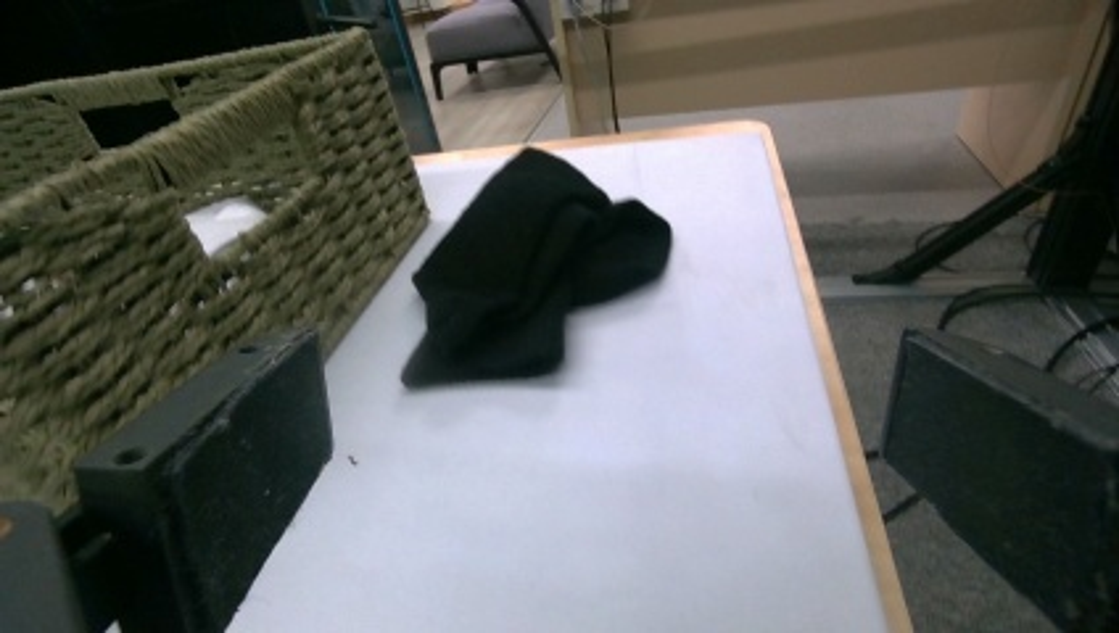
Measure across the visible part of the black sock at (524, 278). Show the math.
Physical size ≈ 12.7 cm
Endpoints: (414, 389), (606, 197)
Size in the image = sqrt((606 - 414)^2 + (389 - 197)^2) = 272 px
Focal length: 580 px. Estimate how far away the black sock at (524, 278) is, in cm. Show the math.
Distance from the camera = focal length * physical size / size in the image = 580 * 12.7 / 272 = 27.1 cm
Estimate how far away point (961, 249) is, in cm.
121.0
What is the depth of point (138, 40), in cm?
131.0
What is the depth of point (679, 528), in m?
0.176
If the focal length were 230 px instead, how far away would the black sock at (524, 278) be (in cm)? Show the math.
Distance from the camera = focal length * physical size / size in the image = 230 * 12.7 / 272 = 10.7 cm
